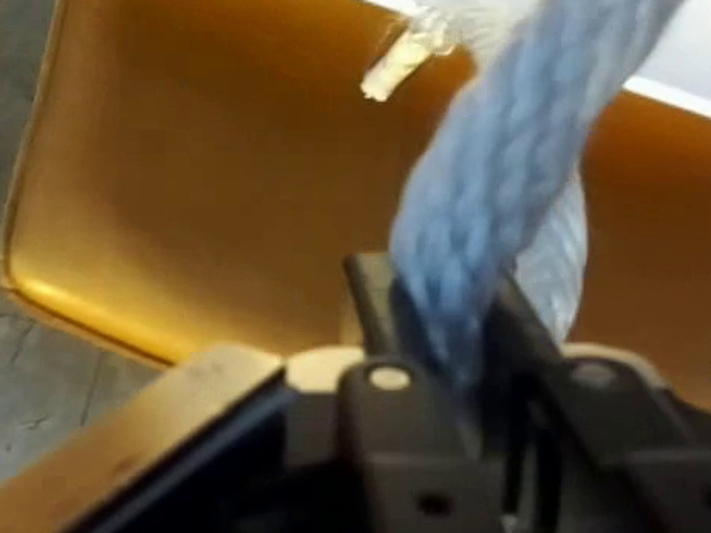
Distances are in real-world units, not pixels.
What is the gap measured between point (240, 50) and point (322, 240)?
0.120 m

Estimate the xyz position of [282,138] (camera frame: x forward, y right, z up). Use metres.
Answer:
(0.544, -0.036, 0.062)

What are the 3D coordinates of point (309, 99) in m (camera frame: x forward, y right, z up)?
(0.568, -0.024, 0.084)

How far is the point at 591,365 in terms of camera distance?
0.445ft

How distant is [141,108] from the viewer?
1.700 ft

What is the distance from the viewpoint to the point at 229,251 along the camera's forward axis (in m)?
0.488

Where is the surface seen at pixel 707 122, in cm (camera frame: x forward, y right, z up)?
(64.0, 19.0, 7.9)

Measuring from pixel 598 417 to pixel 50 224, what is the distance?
371 millimetres

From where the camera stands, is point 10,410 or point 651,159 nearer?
point 10,410

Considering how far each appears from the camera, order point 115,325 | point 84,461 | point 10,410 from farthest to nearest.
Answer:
point 10,410 → point 115,325 → point 84,461

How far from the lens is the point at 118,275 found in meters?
0.458

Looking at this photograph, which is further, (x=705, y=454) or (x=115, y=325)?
(x=115, y=325)

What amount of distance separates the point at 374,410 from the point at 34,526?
39mm

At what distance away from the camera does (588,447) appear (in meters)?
0.117

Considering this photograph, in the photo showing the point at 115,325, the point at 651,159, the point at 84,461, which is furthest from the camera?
the point at 651,159

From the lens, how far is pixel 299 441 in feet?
0.409

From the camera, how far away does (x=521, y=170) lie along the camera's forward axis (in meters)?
0.155

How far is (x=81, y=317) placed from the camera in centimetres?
44.8

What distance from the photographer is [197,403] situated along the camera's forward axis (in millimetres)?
120

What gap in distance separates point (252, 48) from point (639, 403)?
467mm

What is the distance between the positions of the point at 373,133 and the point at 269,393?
0.455m

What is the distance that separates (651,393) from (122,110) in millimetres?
417

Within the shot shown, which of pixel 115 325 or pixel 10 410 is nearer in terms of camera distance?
pixel 115 325
